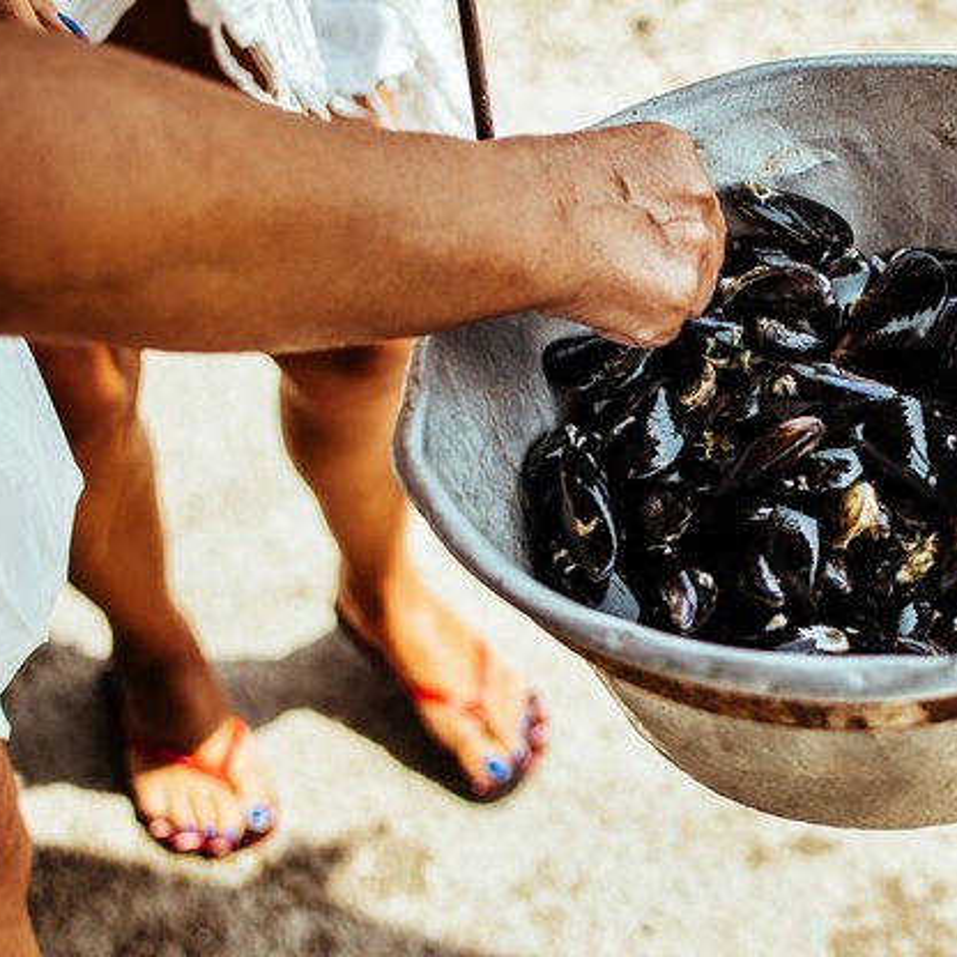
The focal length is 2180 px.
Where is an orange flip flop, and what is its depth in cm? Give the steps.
Position in the image: (463, 711)
Opposite edges: (334, 606), (530, 769)
Apparent size = √((530 − 334)² + (769 − 606)²) = 255 px
Real size ≈ 16.2 cm
Distance from the camera = focal length × real size / apparent size = 2180 × 16.2 / 255 = 138.5 cm
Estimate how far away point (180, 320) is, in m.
0.697
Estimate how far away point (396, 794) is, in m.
1.372
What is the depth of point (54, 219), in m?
0.655
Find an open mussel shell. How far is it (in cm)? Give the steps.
Position in the image: (587, 514)
Opposite edges: (571, 445), (601, 580)
Apparent size = √((601 − 571)² + (580 − 445)²) = 138 px
Real size ≈ 5.6 cm
Distance from the camera = focal length × real size / apparent size = 2180 × 5.6 / 138 = 88.5 cm
